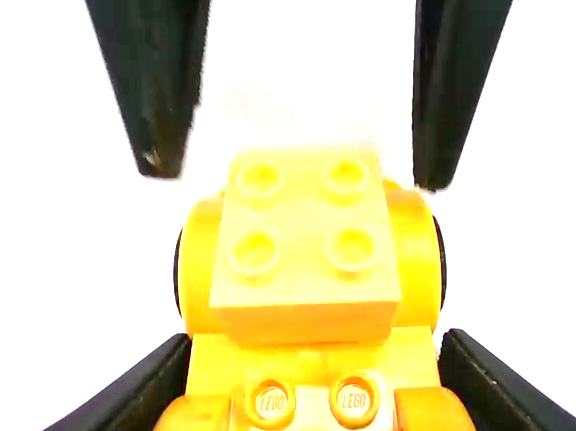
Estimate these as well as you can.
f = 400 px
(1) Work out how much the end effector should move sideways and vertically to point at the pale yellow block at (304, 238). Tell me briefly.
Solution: Go 0.003 m to the left and 0.035 m up.
